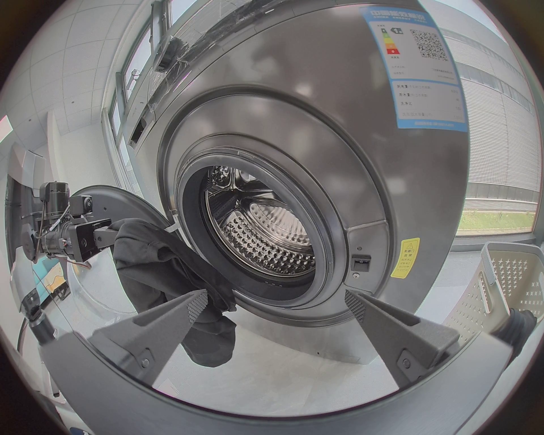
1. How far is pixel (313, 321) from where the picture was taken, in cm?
Approx. 25.2cm.
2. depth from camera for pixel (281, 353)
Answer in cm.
Approx. 40.5cm.
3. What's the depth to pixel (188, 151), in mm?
Approx. 195mm.
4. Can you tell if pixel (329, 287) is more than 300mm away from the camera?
No.
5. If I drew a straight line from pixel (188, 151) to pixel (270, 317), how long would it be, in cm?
Approx. 39.3cm.
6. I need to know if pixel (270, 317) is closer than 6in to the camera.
No.
